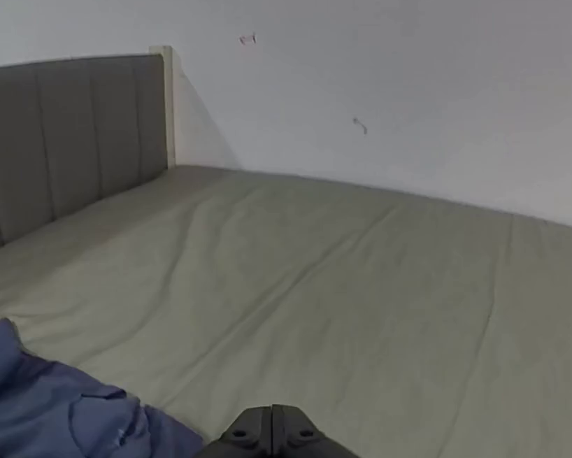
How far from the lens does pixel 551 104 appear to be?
83.8cm

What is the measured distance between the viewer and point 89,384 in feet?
1.174

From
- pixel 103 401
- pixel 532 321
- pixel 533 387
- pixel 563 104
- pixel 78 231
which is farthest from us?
pixel 563 104

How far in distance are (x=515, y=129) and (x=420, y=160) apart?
270 millimetres

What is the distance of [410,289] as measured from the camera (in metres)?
0.580

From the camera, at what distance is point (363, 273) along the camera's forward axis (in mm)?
619

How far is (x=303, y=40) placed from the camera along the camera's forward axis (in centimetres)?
99.7

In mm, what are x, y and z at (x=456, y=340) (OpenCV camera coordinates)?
(221, 141, 469)

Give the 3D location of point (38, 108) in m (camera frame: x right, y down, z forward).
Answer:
(-0.511, -0.257, 0.697)

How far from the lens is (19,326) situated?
1.443 ft

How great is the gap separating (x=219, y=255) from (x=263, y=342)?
0.232 metres

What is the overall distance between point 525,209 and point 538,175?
0.098 m

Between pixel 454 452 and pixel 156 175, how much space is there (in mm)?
1067

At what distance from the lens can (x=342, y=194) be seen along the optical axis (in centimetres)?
98.6

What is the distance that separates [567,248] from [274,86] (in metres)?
0.857

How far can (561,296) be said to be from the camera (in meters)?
0.571

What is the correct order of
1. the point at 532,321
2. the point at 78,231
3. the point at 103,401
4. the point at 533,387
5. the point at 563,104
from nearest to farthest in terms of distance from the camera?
the point at 103,401, the point at 533,387, the point at 532,321, the point at 78,231, the point at 563,104

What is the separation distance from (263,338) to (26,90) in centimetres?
67.5

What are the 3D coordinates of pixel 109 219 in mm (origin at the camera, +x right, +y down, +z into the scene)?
(-375, -24, 791)

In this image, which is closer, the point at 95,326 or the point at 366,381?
the point at 366,381

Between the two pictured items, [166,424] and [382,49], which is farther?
[382,49]

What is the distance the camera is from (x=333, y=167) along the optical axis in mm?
1098

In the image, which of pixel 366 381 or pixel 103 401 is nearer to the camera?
pixel 103 401
